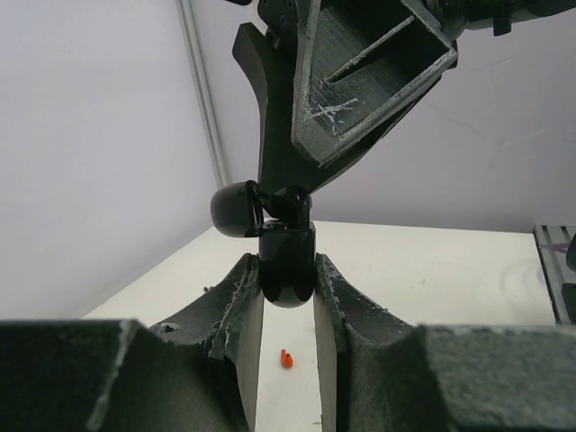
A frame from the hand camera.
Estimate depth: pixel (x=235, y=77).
The camera sees pixel (x=235, y=77) at a depth of 32.8 in.
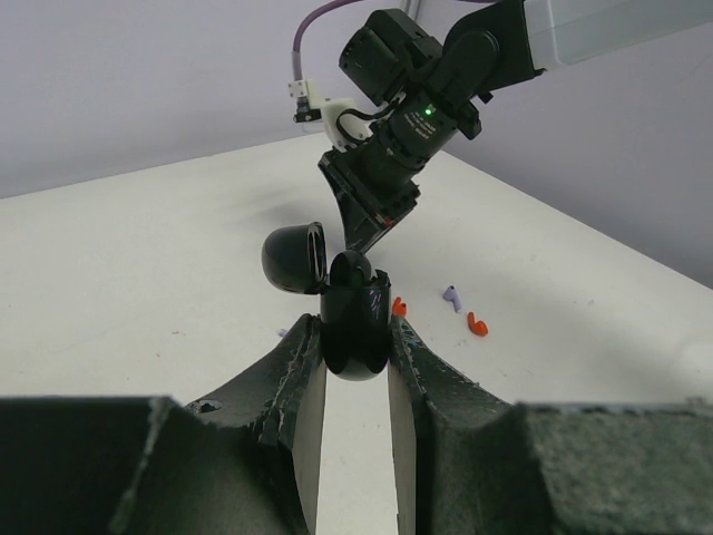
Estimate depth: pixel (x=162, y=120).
The camera sees pixel (x=162, y=120) at a depth of 23.5 in.
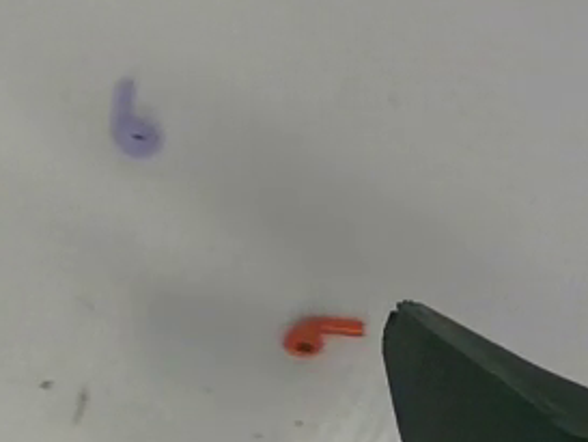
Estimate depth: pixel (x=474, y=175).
The camera sees pixel (x=474, y=175) at a depth of 13.5 in.
